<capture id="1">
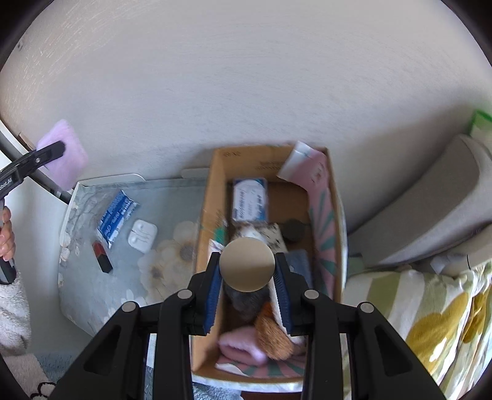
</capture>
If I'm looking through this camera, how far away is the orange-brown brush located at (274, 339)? 17.8 centimeters
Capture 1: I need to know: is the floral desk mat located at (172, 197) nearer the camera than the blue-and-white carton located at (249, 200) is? no
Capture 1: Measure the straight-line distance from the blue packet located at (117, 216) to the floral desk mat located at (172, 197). 13.7 centimeters
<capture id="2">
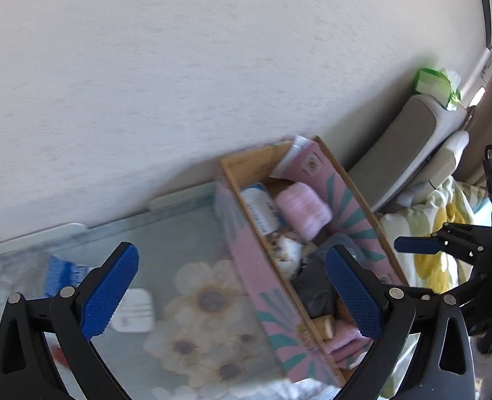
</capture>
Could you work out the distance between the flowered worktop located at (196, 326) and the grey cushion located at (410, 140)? 50.1 centimeters
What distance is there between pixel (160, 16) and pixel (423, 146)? 46.4 centimeters
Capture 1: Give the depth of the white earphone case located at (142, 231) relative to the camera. 33.5 centimeters
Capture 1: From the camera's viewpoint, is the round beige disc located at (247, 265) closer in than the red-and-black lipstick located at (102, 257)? yes
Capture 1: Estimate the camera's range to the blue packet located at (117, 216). 33.9 centimeters
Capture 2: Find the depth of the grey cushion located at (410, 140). 35.4 centimeters
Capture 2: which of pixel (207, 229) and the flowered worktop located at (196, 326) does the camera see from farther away pixel (207, 229)
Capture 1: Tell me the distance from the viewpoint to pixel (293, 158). 26.2 centimeters
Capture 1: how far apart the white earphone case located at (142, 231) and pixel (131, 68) 29.1 centimeters
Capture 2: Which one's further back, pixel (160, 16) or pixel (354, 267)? pixel (160, 16)
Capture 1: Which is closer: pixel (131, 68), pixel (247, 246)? pixel (247, 246)
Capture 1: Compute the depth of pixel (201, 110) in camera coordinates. 21.7 centimeters
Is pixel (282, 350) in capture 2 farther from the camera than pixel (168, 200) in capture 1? no
